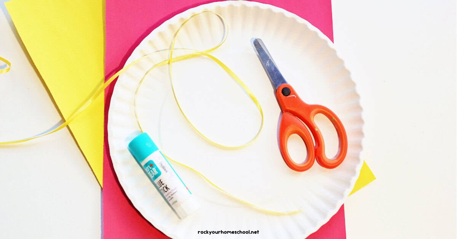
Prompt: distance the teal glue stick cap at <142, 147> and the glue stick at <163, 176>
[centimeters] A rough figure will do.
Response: 3 cm

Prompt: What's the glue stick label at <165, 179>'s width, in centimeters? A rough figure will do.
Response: 2 cm

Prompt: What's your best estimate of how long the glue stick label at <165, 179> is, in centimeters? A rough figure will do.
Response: 5 cm

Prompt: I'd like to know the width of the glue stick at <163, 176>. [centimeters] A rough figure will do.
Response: 2 cm

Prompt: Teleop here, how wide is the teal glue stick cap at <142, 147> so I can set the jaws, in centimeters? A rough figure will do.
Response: 2 cm

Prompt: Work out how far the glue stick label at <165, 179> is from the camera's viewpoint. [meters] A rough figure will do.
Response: 0.49 m

